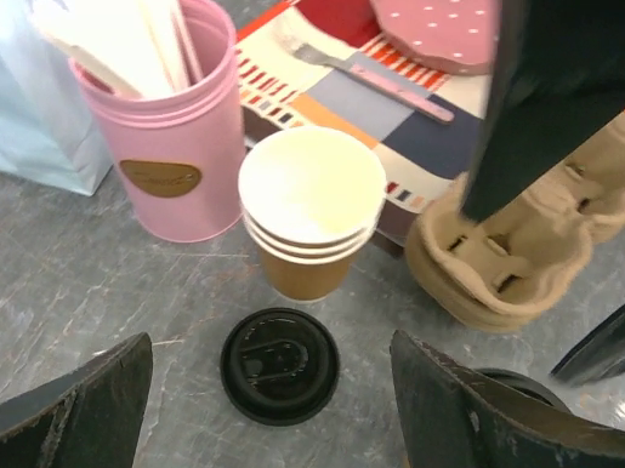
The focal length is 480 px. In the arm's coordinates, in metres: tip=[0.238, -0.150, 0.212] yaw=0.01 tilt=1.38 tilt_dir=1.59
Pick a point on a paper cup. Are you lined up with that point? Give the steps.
Paper cup: pixel (311, 181)
Going straight down, the gripper lands at: (284, 451)
Error right in the image ~ 0.022 m
Error up in the image ~ 0.156 m
Image right, in the arm's axes = (cos(yaw), sin(yaw)) = (cos(0.01), sin(0.01)) = (1.000, 0.010)
Image up, in the arm's axes = (-sin(yaw), cos(yaw)) = (-0.010, 1.000)
Move = error right * image right + error up * image up = 0.022 * (1.000, 0.010) + 0.156 * (-0.010, 1.000) = (0.020, 0.156) m
Target = tip + move = (0.238, -0.150) + (0.020, 0.156) = (0.258, 0.006) m
Distance to move = sqrt(0.020**2 + 0.156**2) = 0.157 m
Lined up (within 0.02 m)? 0.157 >= 0.02, so no
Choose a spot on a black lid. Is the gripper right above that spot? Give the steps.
Black lid: pixel (278, 357)
Going straight down, the gripper lands at: (284, 451)
Error right in the image ~ -0.003 m
Error up in the image ~ 0.063 m
Image right, in the arm's axes = (cos(yaw), sin(yaw)) = (cos(0.01), sin(0.01)) = (1.000, 0.010)
Image up, in the arm's axes = (-sin(yaw), cos(yaw)) = (-0.010, 1.000)
Move = error right * image right + error up * image up = -0.003 * (1.000, 0.010) + 0.063 * (-0.010, 1.000) = (-0.004, 0.063) m
Target = tip + move = (0.238, -0.150) + (-0.004, 0.063) = (0.234, -0.087) m
Distance to move = sqrt((-0.004)**2 + 0.063**2) = 0.063 m
Lined up (within 0.02 m)? 0.063 >= 0.02, so no
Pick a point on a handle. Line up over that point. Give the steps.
Handle: pixel (388, 87)
Going straight down, the gripper lands at: (284, 451)
Error right in the image ~ 0.110 m
Error up in the image ~ 0.349 m
Image right, in the arm's axes = (cos(yaw), sin(yaw)) = (cos(0.01), sin(0.01)) = (1.000, 0.010)
Image up, in the arm's axes = (-sin(yaw), cos(yaw)) = (-0.010, 1.000)
Move = error right * image right + error up * image up = 0.110 * (1.000, 0.010) + 0.349 * (-0.010, 1.000) = (0.107, 0.350) m
Target = tip + move = (0.238, -0.150) + (0.107, 0.350) = (0.345, 0.200) m
Distance to move = sqrt(0.107**2 + 0.350**2) = 0.366 m
Already lined up (within 0.02 m)? 0.366 >= 0.02, so no
